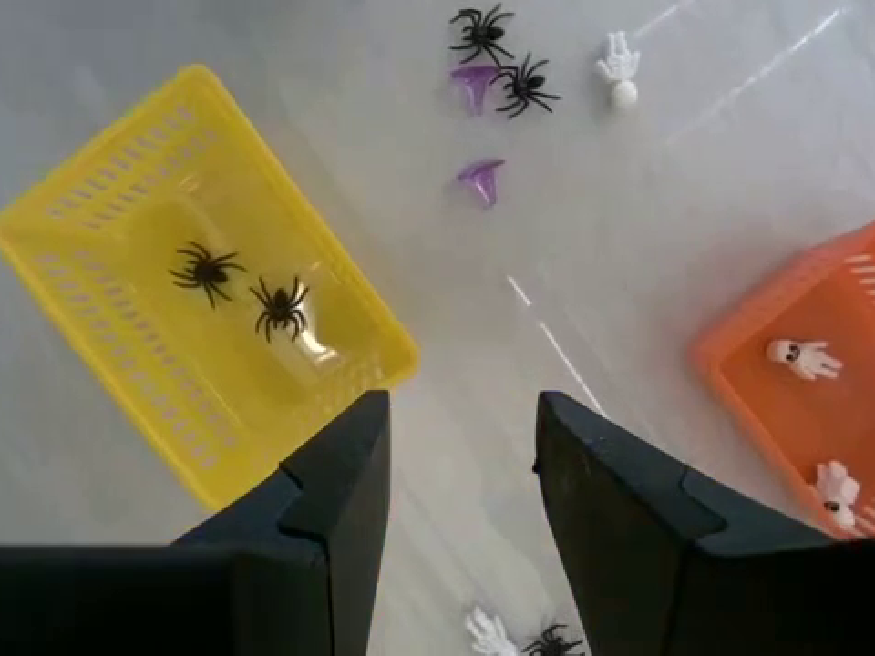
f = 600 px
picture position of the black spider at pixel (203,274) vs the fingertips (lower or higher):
higher
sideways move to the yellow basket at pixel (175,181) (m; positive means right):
-0.129
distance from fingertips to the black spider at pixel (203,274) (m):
0.222
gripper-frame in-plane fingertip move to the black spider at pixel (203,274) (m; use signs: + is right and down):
-0.119, 0.023
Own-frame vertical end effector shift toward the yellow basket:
up
